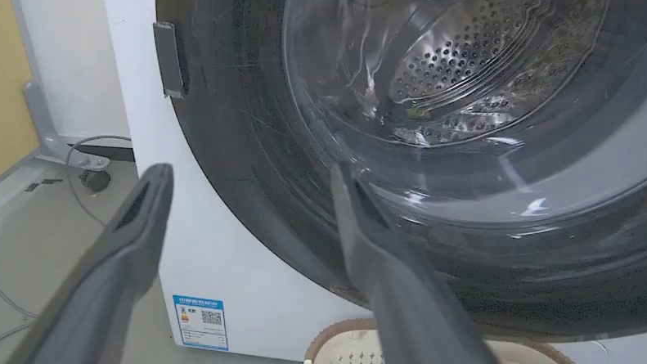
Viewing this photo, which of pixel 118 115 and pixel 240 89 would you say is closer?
pixel 240 89

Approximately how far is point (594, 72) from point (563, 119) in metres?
0.047

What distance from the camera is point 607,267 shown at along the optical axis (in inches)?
15.58

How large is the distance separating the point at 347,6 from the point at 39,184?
990mm

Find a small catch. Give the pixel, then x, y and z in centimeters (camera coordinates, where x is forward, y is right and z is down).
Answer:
(168, 59), at (30.1, -12.4, -9.8)

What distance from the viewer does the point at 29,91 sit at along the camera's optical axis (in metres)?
0.864

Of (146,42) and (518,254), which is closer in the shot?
(146,42)

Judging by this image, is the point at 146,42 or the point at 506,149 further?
the point at 506,149

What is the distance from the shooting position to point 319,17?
0.346 meters

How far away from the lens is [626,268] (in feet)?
1.284

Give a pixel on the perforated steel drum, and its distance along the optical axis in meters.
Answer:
(460,54), 0.382 meters

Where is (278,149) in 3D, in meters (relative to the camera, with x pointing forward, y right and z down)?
(0.373, -0.042, -0.030)

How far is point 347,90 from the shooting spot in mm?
393

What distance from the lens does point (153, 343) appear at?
620 mm

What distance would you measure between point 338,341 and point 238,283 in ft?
0.442

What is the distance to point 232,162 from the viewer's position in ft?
1.189

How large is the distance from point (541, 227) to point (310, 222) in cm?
21.6

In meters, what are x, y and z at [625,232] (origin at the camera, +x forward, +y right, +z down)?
(0.392, 0.265, 0.044)

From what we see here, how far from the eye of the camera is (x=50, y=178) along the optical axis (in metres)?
0.973
